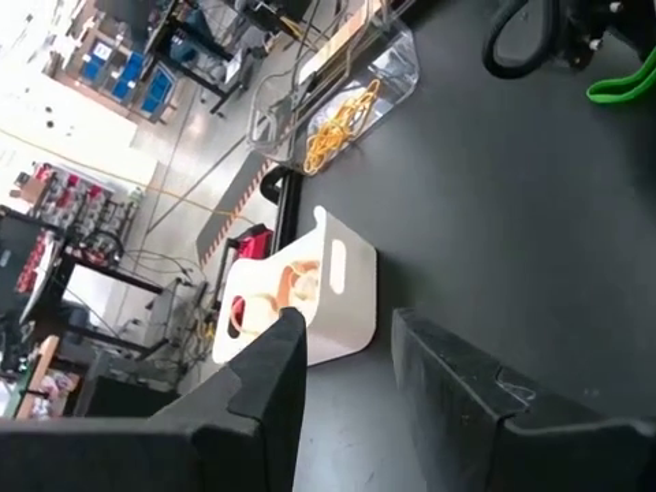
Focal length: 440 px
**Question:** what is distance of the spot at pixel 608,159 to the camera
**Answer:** 323 millimeters

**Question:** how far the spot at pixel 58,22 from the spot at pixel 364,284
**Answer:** 6054 millimeters

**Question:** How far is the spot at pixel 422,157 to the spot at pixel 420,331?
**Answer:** 427 millimeters

